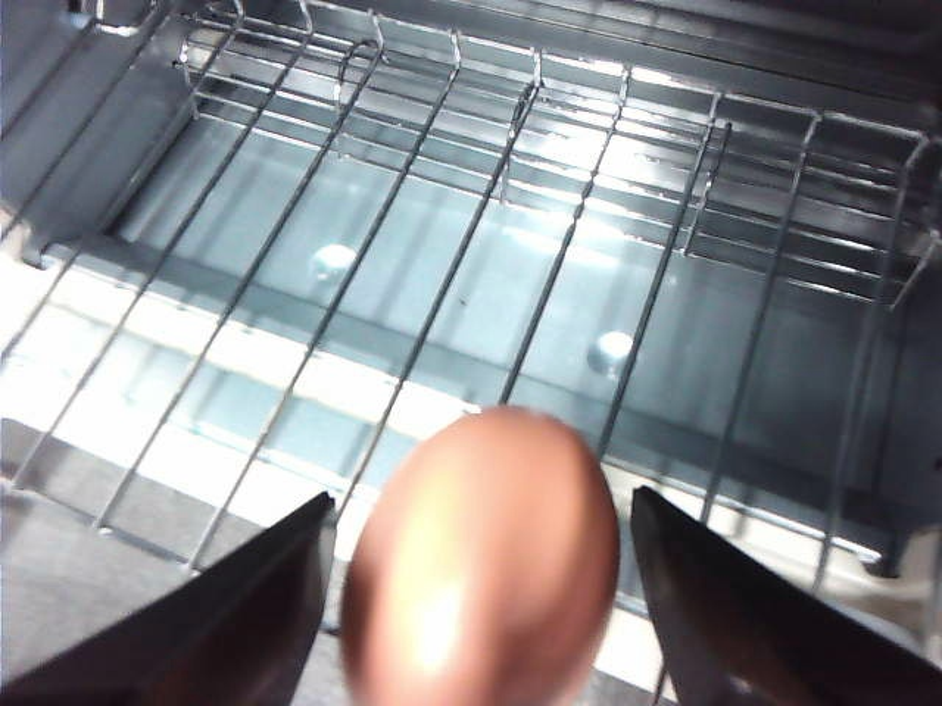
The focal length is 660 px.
* **fingertips → the egg:** 1.2 inches
